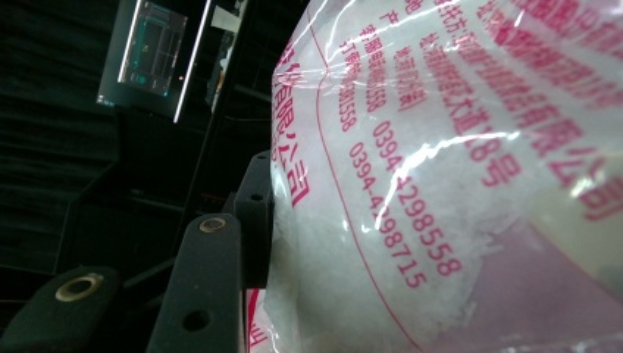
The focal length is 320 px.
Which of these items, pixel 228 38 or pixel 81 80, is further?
pixel 81 80

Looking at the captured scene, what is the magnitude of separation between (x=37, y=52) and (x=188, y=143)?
0.787 meters

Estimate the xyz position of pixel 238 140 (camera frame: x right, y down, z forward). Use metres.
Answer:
(-0.356, -0.178, 1.565)

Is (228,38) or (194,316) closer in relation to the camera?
(194,316)

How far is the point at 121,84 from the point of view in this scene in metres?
1.307

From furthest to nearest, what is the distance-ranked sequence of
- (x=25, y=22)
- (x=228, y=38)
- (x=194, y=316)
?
(x=25, y=22)
(x=228, y=38)
(x=194, y=316)

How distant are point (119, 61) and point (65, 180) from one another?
0.740 metres

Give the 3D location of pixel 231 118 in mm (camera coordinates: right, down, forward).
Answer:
(-372, -271, 1484)

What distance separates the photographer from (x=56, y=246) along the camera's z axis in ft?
5.490

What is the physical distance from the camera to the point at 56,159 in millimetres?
1559

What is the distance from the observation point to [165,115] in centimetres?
137.5

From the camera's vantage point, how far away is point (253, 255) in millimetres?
84

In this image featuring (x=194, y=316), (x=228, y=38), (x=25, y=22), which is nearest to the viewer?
(x=194, y=316)

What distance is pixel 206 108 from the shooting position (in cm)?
139.7

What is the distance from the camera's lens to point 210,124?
4.092ft

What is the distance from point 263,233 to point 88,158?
6.149 feet

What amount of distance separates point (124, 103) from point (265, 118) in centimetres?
60.9

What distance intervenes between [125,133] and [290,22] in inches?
36.45

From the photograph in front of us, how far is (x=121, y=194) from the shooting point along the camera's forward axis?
4.602ft

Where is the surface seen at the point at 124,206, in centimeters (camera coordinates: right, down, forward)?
(-78.0, 12.4, 132.2)

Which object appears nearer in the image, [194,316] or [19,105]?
[194,316]

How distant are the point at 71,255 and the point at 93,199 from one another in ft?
0.793

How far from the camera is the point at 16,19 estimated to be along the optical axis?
136.7 centimetres
